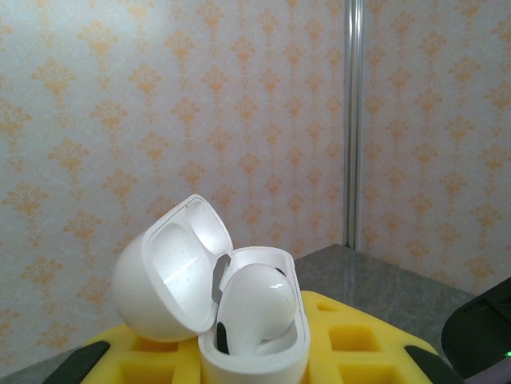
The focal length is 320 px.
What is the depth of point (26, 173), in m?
0.488
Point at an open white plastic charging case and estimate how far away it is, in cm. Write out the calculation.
Pixel: (160, 289)
Edges: (132, 242), (308, 355)
Apparent span = √((308 - 132)² + (355 - 242)²) = 209 px
Actual span ≈ 3.9 cm
Distance = focal length × actual span / apparent span = 320 × 3.9 / 209 = 6.0 cm
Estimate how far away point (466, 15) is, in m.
0.631
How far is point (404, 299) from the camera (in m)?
0.657
